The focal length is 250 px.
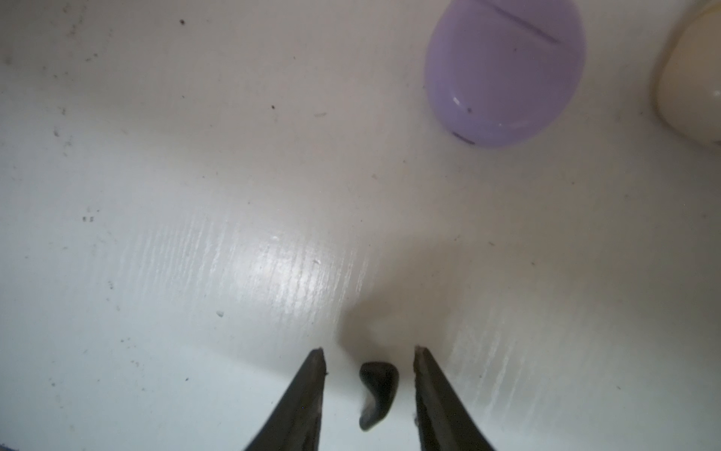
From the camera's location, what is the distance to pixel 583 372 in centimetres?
10.4

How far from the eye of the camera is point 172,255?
4.14 inches

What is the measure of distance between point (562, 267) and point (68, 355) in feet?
0.707

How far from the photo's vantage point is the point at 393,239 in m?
0.102

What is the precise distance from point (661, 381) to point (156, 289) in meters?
0.213

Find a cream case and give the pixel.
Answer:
[690, 77]

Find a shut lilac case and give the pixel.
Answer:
(506, 70)

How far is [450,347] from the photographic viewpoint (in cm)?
10.7

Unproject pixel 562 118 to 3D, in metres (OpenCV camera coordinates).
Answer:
(0.073, -0.035, 0.093)

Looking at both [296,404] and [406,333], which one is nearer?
[296,404]

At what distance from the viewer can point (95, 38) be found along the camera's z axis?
0.098 m

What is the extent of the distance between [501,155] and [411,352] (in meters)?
0.083

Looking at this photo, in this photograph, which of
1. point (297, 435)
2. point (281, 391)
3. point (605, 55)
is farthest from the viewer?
point (281, 391)

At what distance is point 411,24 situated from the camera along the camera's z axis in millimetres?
92

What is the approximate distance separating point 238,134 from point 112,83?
53 mm

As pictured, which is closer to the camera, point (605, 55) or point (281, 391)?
point (605, 55)

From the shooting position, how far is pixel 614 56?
9.0 centimetres

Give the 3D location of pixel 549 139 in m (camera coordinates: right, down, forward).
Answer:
(0.069, -0.028, 0.094)

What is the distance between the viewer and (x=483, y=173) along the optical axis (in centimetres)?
9.7
